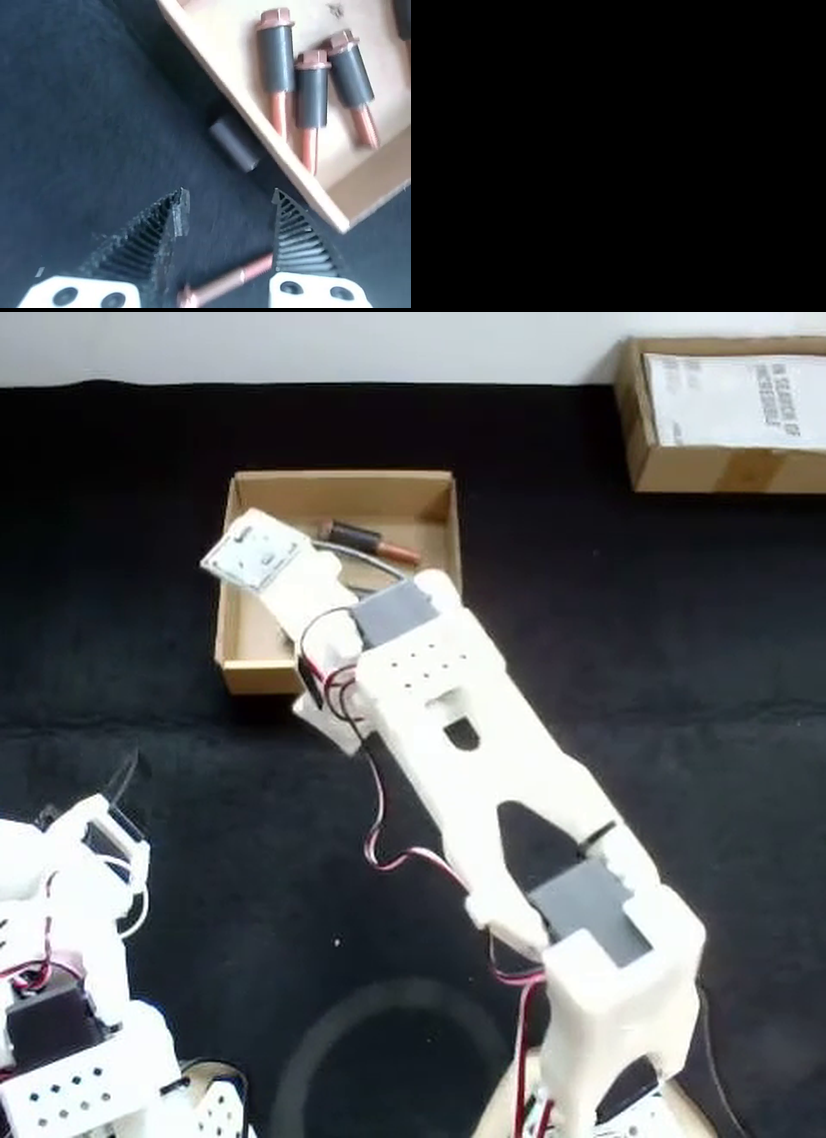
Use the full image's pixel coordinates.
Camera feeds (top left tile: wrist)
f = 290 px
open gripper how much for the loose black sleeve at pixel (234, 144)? I'd put it at 1.9 cm.
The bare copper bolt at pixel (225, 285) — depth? Roughly 19.9 cm.
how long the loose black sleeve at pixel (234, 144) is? Maybe 3.9 cm.
